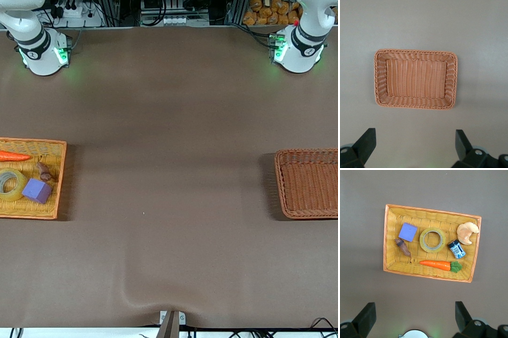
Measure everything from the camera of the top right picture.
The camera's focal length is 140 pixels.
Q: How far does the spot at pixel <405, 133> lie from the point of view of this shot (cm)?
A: The depth is 66.9 centimeters.
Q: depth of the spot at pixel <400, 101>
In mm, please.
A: About 613 millimeters from the camera.
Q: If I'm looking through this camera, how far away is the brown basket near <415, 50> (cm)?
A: It's about 55.5 centimeters away.
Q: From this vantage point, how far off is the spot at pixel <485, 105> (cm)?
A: Roughly 64.3 centimeters.
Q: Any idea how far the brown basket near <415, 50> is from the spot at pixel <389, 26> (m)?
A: Best guess: 0.174 meters.
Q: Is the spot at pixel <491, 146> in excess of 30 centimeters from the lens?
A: Yes.
